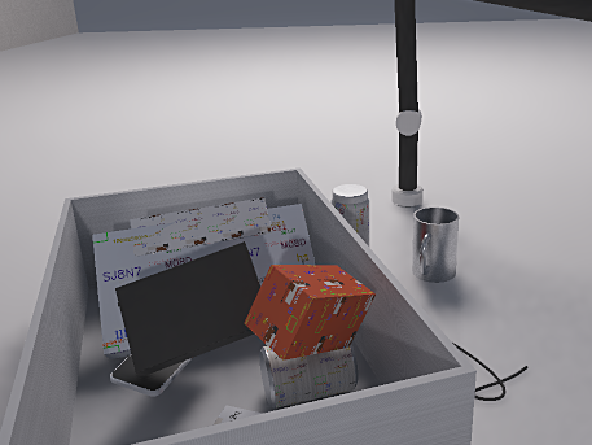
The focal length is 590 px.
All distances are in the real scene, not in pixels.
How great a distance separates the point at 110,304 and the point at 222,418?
24.3 centimetres

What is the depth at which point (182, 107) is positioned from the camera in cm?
233.1

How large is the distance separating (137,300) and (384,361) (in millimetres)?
311

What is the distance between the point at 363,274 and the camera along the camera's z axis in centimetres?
76.8

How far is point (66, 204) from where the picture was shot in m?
0.949

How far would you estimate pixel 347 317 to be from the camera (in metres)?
0.673

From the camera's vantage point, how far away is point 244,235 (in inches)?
34.72

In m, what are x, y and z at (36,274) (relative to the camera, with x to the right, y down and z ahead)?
(-0.477, 0.095, 1.101)

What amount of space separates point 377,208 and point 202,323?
2.261 ft

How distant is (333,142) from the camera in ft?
5.864

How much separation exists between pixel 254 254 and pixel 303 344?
267 mm

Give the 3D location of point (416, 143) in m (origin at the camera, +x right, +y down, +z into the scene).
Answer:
(0.261, -0.171, 1.255)

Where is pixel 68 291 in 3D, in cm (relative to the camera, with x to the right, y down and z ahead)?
(-31.6, 9.5, 83.0)

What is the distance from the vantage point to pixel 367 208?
38.77 inches

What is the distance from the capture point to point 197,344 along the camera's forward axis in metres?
0.688

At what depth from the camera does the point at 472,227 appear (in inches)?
46.71
